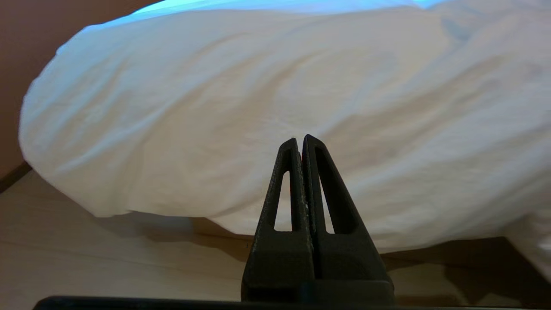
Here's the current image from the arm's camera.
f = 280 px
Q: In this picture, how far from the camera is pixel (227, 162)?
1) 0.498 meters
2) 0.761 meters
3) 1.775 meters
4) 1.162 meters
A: 1) 0.498 meters
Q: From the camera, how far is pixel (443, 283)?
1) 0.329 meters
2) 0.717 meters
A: 2) 0.717 meters
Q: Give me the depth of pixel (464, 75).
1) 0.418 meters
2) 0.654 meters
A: 1) 0.418 meters
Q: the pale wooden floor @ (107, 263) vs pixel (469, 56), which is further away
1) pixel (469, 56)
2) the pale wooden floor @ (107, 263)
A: 2) the pale wooden floor @ (107, 263)
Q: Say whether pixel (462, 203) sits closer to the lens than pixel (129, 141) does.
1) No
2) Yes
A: 2) Yes
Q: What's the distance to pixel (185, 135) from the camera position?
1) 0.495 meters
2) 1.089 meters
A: 1) 0.495 meters
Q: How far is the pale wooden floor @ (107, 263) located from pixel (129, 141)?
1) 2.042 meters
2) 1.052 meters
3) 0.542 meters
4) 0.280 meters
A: 3) 0.542 meters
